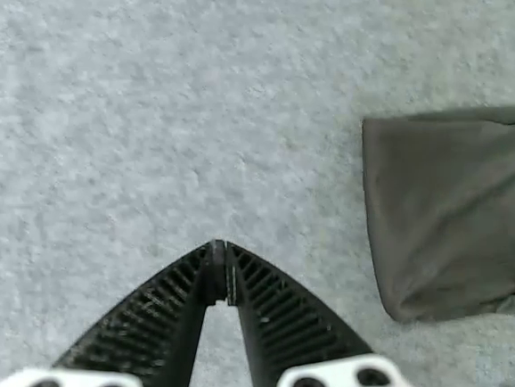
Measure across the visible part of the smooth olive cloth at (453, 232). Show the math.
Real size ≈ 15.7 cm
Endpoints: (448, 111), (457, 317)
Size in the image = √((457 - 448)² + (317 - 111)²) = 206 px
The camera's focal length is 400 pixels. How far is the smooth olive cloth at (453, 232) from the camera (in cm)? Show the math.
Distance from the camera = focal length × real size / size in the image = 400 × 15.7 / 206 = 30.5 cm
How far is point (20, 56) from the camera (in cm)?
31.8
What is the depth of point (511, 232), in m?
0.311
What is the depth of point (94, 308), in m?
0.303
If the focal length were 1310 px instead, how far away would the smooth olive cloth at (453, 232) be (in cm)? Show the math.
Distance from the camera = focal length × real size / size in the image = 1310 × 15.7 / 206 = 99.8 cm
